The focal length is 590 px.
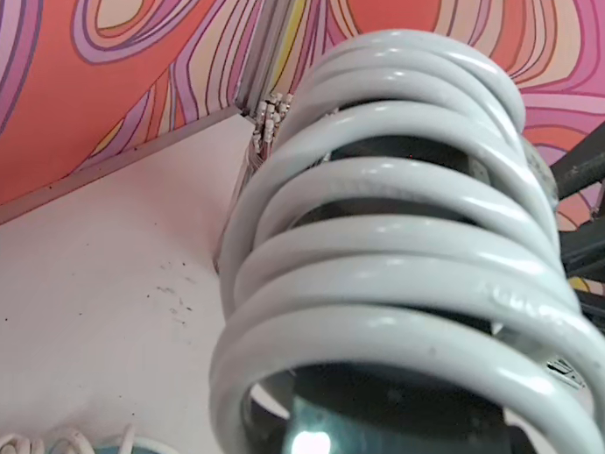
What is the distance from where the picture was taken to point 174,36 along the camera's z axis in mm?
726

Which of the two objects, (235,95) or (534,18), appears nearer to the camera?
(534,18)

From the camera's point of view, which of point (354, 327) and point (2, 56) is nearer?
point (354, 327)

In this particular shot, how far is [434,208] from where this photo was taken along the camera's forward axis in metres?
0.104

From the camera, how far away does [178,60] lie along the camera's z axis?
760 mm

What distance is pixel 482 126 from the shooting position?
0.114 metres

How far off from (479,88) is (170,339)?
49.3 centimetres

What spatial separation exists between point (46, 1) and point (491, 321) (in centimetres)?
58.8

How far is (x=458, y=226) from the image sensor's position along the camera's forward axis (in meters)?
0.094

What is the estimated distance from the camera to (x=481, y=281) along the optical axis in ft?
0.280

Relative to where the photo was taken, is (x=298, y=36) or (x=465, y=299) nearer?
(x=465, y=299)

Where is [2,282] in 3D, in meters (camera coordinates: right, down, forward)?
(-0.259, 0.040, 0.578)

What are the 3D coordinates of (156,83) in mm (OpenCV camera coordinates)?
(-178, -171, 753)

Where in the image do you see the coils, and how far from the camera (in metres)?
(408, 235), 0.095 metres

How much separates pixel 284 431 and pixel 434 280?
30 mm

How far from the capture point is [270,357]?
9.1cm

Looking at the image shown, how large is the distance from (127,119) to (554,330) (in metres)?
0.721

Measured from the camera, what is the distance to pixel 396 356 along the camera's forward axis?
0.279 feet
